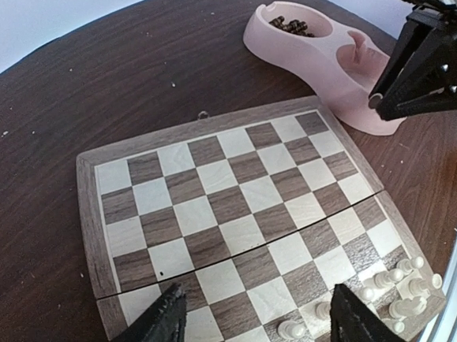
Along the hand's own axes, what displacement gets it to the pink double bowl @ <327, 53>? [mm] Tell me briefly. You'd move 93 mm right, 82 mm up and 301 mm forward.
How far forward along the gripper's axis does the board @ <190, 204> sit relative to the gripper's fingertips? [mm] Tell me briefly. Still 121 mm.
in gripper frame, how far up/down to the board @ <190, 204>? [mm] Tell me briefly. It's 37 mm down.
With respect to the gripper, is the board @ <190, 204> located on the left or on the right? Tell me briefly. My answer: left.
